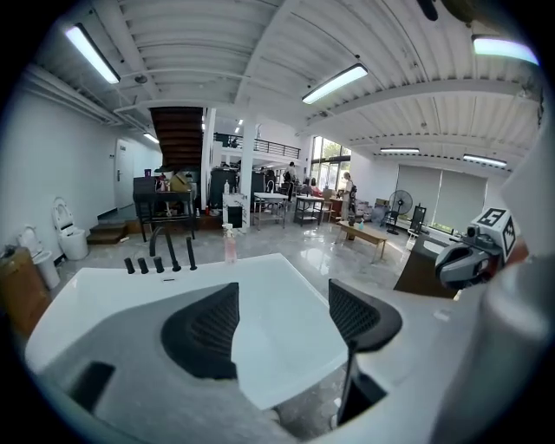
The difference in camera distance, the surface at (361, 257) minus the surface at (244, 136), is -0.36 m.
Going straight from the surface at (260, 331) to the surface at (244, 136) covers 3.10 m.
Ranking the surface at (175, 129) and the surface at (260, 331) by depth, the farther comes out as the surface at (175, 129).
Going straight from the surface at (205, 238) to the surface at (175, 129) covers 3.00 m.
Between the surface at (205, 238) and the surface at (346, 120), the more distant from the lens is the surface at (346, 120).
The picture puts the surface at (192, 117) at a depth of 2.28 m.
